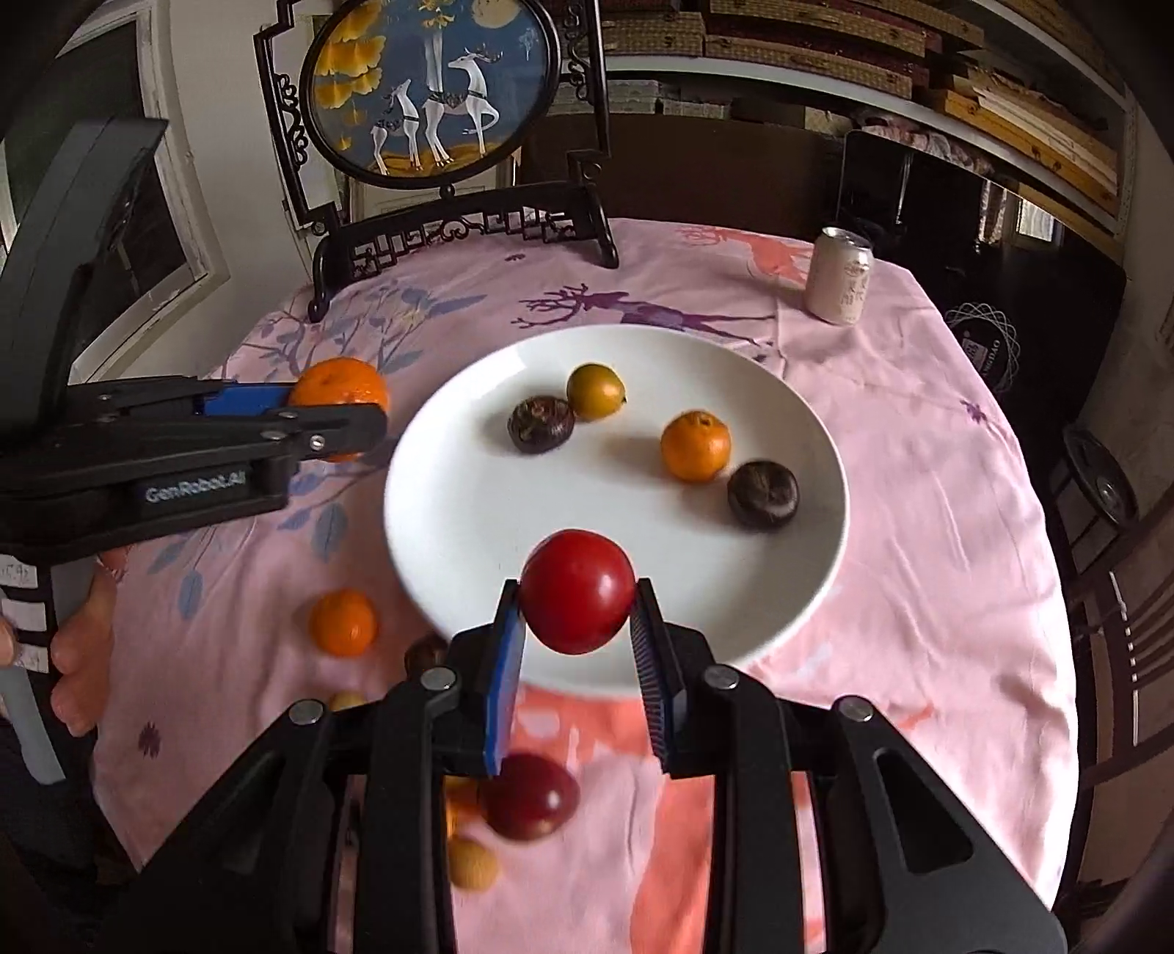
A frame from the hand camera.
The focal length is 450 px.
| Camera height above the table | 205 mm |
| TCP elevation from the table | 83 mm |
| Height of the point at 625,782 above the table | 0 mm |
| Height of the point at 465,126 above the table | 180 mm |
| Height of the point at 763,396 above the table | 22 mm |
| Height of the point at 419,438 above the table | 28 mm |
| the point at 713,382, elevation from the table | 16 mm |
